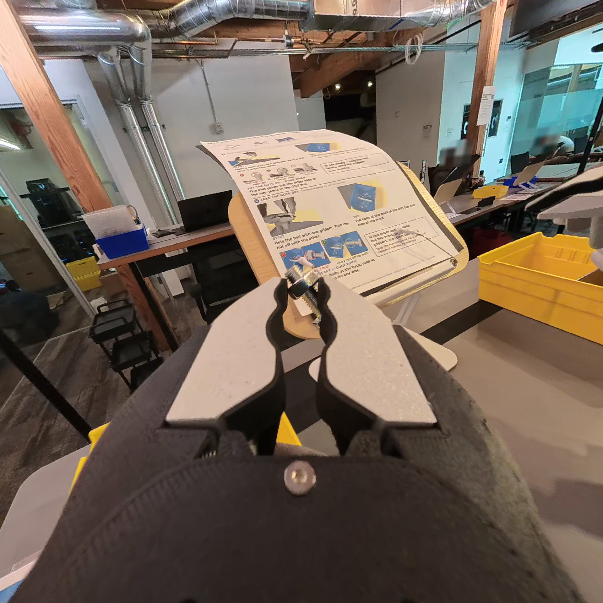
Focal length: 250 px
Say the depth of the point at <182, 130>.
3583 mm

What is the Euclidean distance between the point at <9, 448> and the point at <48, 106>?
2400 mm

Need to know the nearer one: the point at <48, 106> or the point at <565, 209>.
The point at <565, 209>

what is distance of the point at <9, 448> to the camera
1839 mm

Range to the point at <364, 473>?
49 mm

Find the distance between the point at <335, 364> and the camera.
78 mm

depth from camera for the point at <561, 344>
430 mm

